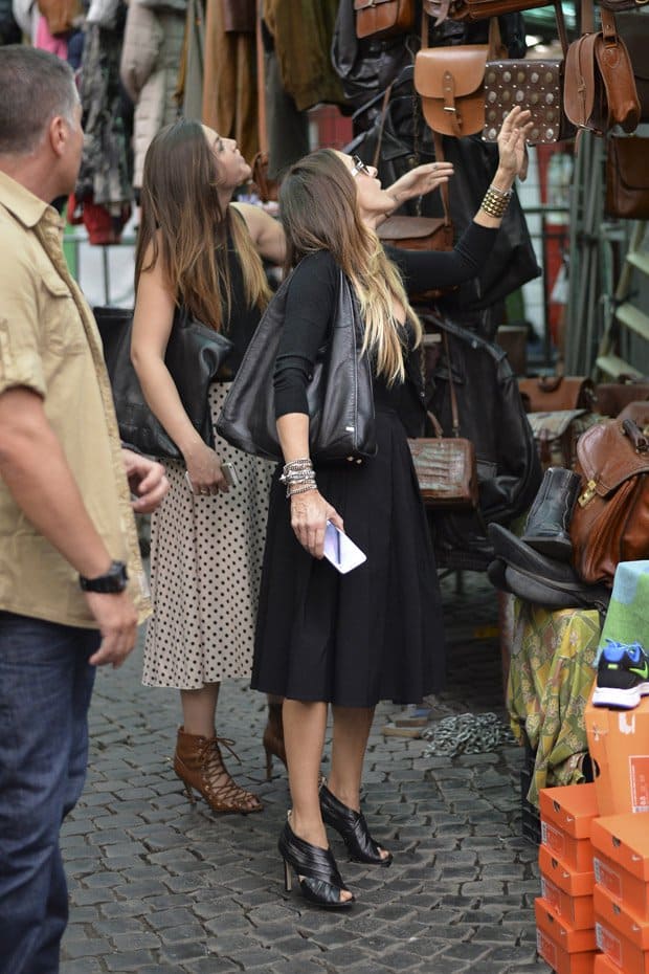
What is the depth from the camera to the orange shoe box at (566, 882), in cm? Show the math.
Edge pixels: (541, 845), (591, 928)
Physical size across the view ≈ 21.1 cm
Size in the image = √((591 - 541)² + (928 - 845)²) = 97 px
Focal length ≈ 2790 px
Distance = focal length · physical size / size in the image = 2790 · 21.1 / 97 = 606.9 cm
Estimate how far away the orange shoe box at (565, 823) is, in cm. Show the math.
Edge pixels: (576, 784), (580, 872)
Physical size across the view ≈ 19.8 cm
Size in the image = √((580 - 576)² + (872 - 784)²) = 88 px
Distance = focal length · physical size / size in the image = 2790 · 19.8 / 88 = 627.8 cm
